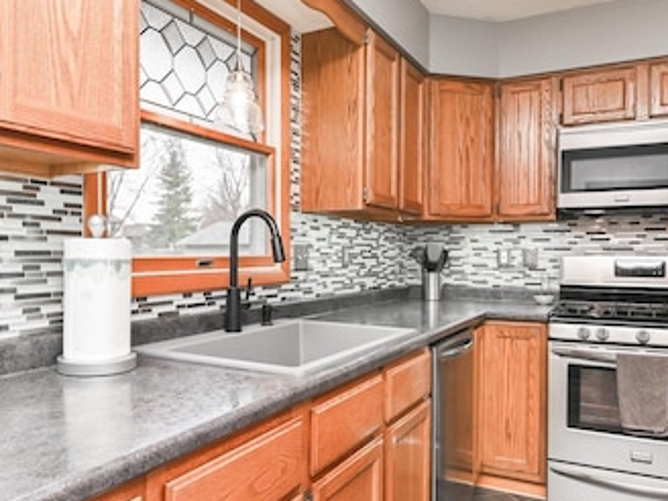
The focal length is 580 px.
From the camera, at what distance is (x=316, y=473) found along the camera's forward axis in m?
1.34

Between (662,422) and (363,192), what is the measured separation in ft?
5.32

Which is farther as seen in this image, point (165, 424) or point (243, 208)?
point (243, 208)

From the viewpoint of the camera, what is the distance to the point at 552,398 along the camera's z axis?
2.78 meters

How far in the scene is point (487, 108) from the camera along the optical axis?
3367mm

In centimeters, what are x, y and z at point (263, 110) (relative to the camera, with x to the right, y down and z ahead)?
(-30, -58, 239)

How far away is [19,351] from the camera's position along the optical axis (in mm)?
1278

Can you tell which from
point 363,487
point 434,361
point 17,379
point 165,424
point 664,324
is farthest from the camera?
point 664,324

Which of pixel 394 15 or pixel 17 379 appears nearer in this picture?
pixel 17 379

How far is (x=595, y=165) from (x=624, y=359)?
41.0 inches

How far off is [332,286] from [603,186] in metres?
1.51

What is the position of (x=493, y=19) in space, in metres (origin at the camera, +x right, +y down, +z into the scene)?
(0.88, -1.29, 3.34)

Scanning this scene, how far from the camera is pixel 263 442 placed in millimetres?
1139

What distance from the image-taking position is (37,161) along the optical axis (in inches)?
49.3

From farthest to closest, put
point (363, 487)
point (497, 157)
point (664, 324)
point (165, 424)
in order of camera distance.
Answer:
point (497, 157), point (664, 324), point (363, 487), point (165, 424)

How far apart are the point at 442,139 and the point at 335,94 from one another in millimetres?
952

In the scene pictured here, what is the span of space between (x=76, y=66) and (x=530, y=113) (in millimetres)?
2760

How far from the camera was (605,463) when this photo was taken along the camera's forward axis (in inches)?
105

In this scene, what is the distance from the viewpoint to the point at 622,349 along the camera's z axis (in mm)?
2646

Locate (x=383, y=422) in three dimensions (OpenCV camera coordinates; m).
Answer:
(0.14, 0.51, 1.70)

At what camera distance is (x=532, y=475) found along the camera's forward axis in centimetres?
286

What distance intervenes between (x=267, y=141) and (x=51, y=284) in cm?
118
